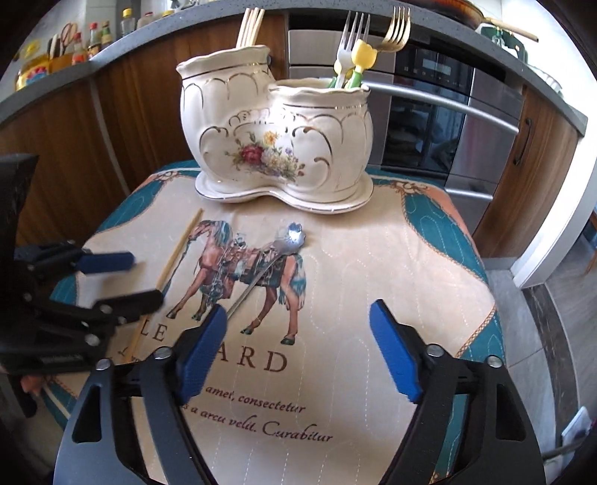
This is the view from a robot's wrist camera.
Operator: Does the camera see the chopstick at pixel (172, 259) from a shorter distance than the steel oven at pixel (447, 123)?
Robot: Yes
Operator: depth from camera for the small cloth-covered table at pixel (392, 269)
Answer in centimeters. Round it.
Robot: 17 centimetres
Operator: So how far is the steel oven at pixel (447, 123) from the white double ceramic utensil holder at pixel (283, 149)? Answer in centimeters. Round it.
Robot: 45 centimetres
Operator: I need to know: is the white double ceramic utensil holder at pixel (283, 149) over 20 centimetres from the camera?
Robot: No
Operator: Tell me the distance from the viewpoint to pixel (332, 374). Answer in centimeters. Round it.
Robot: 12 centimetres
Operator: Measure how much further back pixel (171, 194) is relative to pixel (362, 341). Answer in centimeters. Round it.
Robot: 12 centimetres
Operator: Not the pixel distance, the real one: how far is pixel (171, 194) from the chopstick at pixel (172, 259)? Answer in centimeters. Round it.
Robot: 11 centimetres
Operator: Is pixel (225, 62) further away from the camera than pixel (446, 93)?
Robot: No
